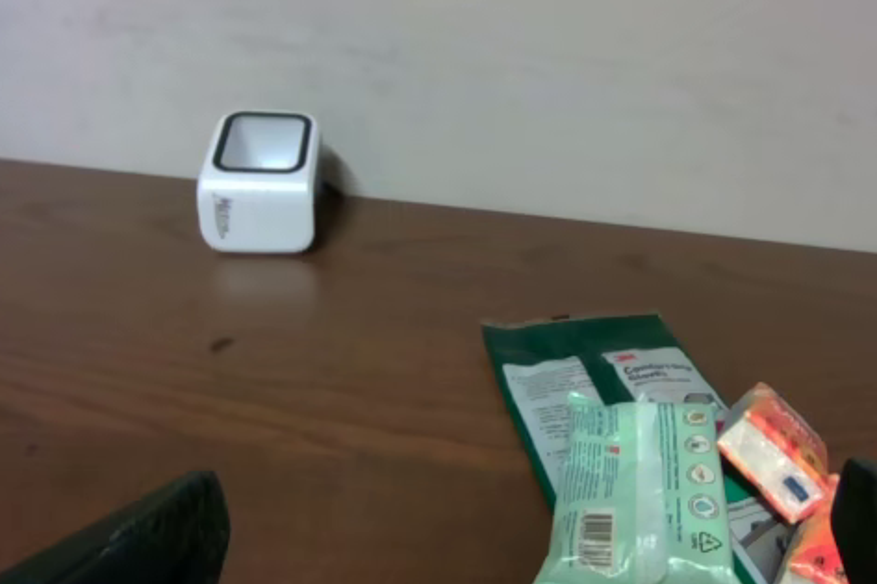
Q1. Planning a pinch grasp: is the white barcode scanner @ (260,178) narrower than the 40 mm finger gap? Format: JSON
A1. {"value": false}

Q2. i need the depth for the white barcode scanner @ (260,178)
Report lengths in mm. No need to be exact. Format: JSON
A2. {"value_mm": 472}

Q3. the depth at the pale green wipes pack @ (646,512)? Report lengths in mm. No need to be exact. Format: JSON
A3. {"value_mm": 258}

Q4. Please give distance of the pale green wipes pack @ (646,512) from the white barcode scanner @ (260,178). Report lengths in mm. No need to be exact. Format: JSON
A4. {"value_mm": 383}

